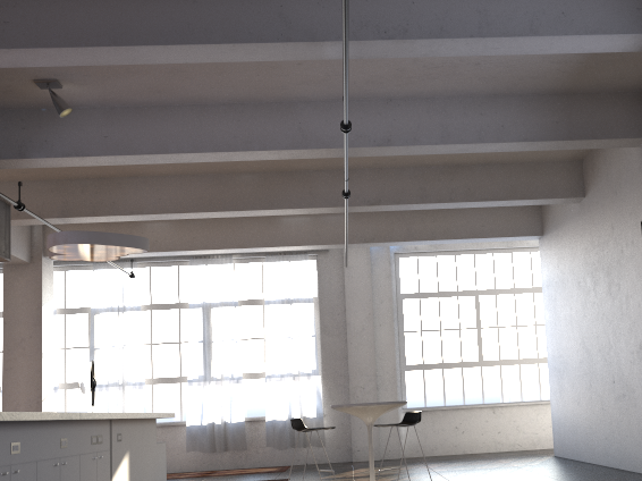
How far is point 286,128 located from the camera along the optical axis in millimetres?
10145

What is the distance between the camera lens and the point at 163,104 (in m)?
10.2

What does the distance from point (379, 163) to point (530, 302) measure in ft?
22.6

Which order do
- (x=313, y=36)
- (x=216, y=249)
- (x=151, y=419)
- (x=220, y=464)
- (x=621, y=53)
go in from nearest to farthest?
(x=313, y=36), (x=621, y=53), (x=151, y=419), (x=216, y=249), (x=220, y=464)

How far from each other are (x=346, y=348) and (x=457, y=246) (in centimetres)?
282

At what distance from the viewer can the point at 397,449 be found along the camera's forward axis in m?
17.9

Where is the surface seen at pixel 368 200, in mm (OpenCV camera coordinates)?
(610, -517, 12944)

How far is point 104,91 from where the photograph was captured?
32.0ft

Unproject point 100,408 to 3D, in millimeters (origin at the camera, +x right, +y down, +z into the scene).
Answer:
(-3809, 2942, 17992)

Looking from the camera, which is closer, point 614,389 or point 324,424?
point 614,389

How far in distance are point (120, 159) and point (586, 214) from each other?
6009 mm

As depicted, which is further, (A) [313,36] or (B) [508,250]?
(B) [508,250]

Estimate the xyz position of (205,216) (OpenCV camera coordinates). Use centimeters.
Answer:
(-146, -31, 1320)

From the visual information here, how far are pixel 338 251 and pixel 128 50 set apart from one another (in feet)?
37.4

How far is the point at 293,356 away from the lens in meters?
18.2

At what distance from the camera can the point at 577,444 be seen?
13.8 meters

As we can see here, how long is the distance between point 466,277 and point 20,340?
786 cm

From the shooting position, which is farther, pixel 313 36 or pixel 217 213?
pixel 217 213

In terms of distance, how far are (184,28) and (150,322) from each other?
1180cm

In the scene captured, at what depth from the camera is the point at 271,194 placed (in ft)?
42.6

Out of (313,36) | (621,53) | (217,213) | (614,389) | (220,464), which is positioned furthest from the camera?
(220,464)

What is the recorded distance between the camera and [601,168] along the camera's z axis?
11999 millimetres

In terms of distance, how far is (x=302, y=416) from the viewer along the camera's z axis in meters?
17.9
